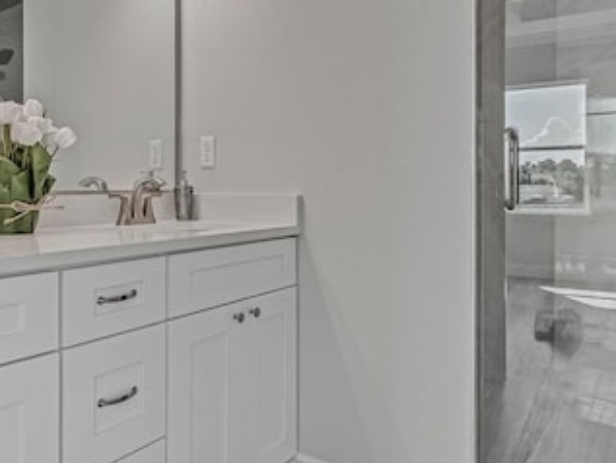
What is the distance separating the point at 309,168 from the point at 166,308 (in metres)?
0.71

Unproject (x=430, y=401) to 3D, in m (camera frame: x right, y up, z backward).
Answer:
(0.34, -0.48, -1.71)

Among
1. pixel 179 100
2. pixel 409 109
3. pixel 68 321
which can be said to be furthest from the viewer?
pixel 179 100

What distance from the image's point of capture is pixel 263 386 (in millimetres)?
1749

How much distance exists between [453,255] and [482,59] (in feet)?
1.80

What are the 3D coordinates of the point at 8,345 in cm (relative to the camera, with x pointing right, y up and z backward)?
(-57, -21, -102)

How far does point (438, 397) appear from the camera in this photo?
1.70 m

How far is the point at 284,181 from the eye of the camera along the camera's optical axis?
6.20ft

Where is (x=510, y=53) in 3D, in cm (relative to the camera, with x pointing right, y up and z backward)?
(57, 51, -165)

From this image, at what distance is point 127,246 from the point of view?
4.09ft

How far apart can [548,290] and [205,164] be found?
1.21 meters

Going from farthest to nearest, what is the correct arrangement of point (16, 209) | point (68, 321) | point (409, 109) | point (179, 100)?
point (179, 100), point (409, 109), point (16, 209), point (68, 321)

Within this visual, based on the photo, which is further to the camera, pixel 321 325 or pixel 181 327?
pixel 321 325

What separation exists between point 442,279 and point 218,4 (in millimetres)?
1237

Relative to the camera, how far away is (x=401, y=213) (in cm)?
171

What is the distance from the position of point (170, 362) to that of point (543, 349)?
110 centimetres

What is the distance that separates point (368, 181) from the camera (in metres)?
1.75

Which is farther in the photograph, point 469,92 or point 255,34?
point 255,34

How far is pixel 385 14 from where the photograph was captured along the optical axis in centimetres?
168

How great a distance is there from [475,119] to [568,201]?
1.39 feet

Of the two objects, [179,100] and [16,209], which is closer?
[16,209]

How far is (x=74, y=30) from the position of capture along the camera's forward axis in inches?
70.4

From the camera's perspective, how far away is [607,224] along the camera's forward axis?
67.5 inches
